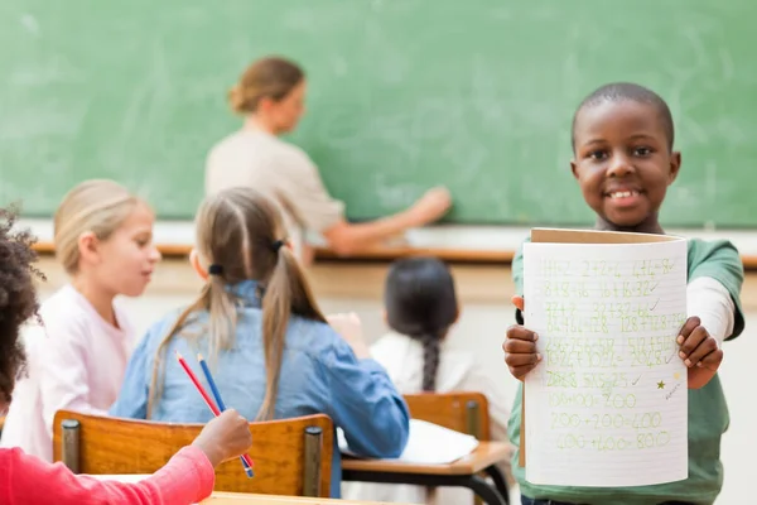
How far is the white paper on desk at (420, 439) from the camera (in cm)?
407.5
